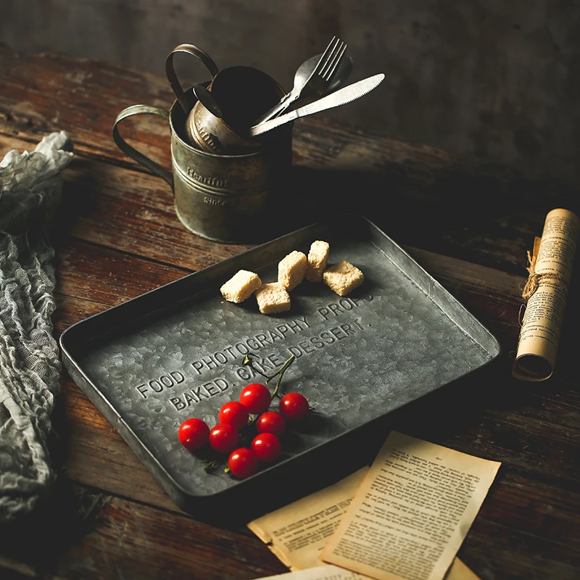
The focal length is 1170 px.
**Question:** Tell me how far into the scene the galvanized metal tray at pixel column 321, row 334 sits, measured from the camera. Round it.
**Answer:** 105cm

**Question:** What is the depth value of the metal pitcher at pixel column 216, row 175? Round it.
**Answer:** 108cm

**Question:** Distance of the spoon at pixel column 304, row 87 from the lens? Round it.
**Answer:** 106cm

